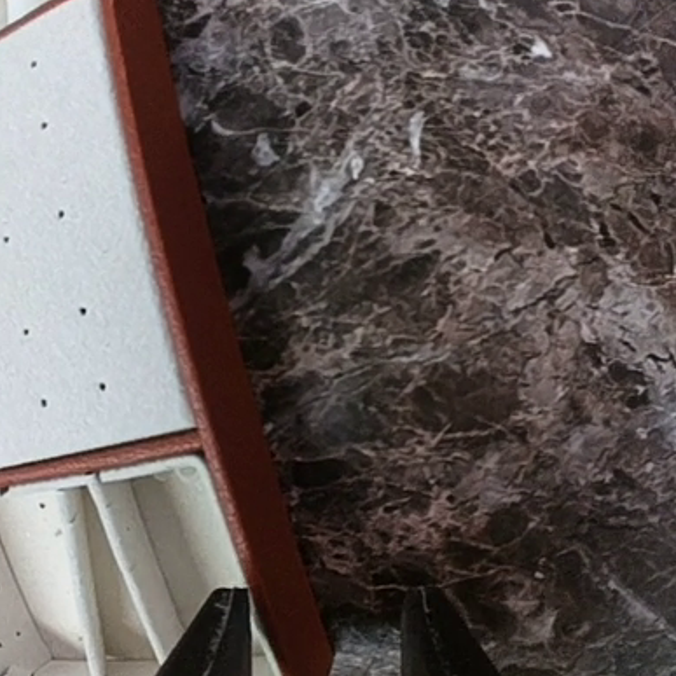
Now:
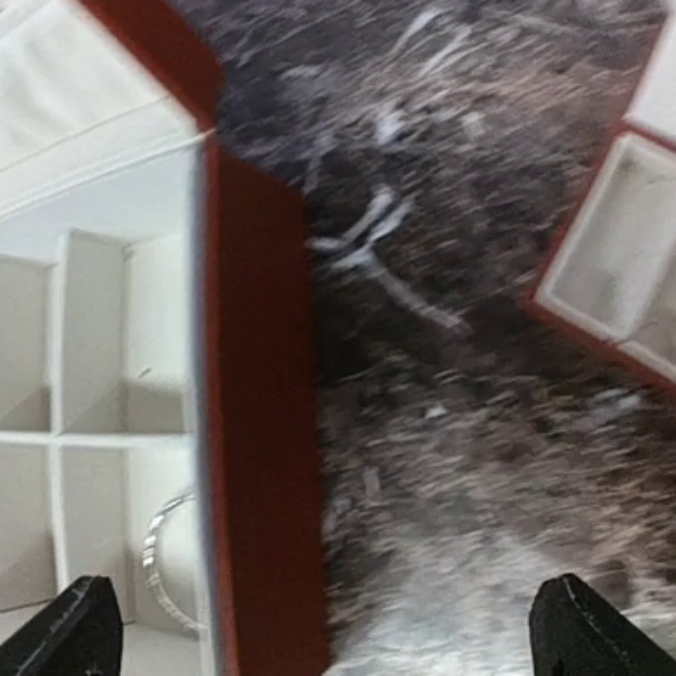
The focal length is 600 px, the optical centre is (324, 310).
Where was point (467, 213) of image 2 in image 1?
out of view
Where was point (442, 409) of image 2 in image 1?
[552, 49]
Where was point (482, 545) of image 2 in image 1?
[583, 273]
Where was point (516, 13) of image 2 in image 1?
out of view
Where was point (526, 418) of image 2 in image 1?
[673, 96]
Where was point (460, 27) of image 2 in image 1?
out of view
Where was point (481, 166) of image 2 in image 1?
out of view
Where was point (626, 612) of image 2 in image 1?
out of view
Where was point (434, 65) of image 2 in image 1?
out of view
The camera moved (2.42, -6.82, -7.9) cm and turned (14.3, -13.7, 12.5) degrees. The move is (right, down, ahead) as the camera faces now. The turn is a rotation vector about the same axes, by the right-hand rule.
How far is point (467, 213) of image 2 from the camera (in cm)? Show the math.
Match in image 1: out of view, so can't triangulate
Estimated depth: about 18.8 cm
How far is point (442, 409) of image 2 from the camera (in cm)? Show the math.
Match in image 1: (552, 49)
Lens distortion: too large to triangulate
Estimated depth: about 18.4 cm
